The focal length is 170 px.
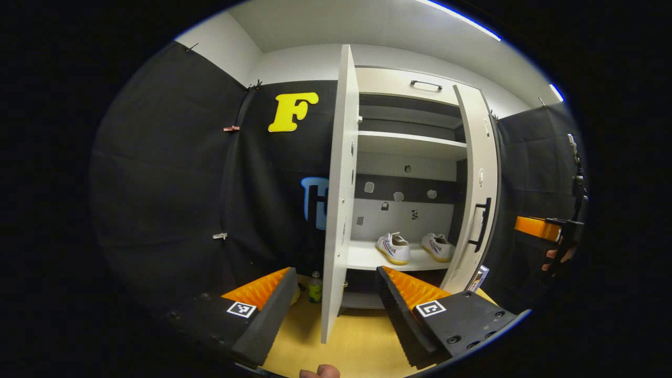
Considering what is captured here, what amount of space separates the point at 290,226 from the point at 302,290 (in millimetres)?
408

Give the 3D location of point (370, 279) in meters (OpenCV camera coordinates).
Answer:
(0.156, 0.444, 0.637)

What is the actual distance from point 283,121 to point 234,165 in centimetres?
40.8

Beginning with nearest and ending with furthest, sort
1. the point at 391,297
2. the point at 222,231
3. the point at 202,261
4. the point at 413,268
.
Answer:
the point at 391,297 < the point at 413,268 < the point at 202,261 < the point at 222,231

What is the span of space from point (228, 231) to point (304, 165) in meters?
0.626

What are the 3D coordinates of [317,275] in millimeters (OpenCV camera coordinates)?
(-79, 414, 636)

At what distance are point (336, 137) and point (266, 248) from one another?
3.053 feet

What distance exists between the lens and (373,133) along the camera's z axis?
0.461m

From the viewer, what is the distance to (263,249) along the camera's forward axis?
891 millimetres

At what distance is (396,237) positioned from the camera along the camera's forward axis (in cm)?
56.7

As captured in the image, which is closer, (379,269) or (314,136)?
(379,269)

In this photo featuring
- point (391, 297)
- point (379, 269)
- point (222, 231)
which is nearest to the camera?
point (391, 297)

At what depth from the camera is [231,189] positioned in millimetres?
821

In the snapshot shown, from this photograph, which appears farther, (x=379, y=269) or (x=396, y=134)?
(x=396, y=134)

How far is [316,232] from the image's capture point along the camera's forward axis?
910 millimetres

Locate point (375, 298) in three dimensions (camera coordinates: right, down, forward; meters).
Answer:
(0.146, 0.456, 0.489)

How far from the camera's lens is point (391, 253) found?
1.611ft

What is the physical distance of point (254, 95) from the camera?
0.867 metres

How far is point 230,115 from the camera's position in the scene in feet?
2.537

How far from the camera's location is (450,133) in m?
0.619

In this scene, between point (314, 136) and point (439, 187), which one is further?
point (314, 136)

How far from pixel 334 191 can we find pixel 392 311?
0.169m

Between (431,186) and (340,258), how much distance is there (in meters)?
0.598
